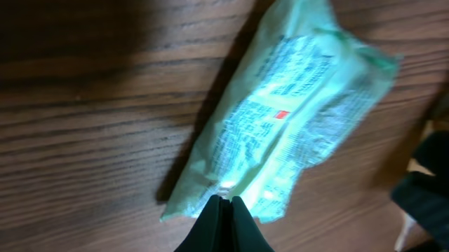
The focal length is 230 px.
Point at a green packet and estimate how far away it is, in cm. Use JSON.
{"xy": [312, 78], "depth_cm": 8.6}
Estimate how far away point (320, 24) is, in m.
0.079
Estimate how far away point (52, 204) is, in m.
0.106
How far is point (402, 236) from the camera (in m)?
0.337
